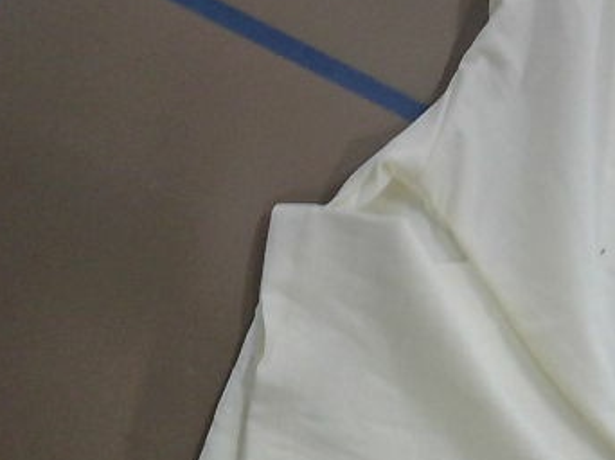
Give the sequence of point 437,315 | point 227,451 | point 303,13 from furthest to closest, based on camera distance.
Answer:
point 303,13 → point 437,315 → point 227,451

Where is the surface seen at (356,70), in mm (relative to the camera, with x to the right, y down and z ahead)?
(21, -68, 357)

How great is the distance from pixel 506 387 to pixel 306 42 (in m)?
0.17

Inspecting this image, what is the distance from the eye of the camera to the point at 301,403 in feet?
1.04

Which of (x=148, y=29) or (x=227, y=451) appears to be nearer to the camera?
(x=227, y=451)

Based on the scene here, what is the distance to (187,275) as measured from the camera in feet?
1.06

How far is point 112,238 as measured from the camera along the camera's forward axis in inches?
12.69

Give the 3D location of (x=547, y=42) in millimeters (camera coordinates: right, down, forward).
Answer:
(108, -84, 375)

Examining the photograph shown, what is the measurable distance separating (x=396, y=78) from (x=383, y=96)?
0.035 ft

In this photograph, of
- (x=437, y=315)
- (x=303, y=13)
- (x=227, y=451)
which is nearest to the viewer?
(x=227, y=451)

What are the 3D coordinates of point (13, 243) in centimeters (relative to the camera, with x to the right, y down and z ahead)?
(-11.0, 0.5, 31.6)

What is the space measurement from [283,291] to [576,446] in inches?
5.17

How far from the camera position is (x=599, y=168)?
0.36 m

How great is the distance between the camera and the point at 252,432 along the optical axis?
0.31 meters

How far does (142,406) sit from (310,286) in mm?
78

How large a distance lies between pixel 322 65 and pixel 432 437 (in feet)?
0.52

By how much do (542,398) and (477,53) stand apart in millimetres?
151

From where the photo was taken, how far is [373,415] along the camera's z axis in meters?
0.32

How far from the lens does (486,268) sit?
342mm

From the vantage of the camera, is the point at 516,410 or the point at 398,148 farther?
the point at 398,148

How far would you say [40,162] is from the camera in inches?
12.82

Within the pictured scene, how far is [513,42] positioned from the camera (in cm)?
37.2
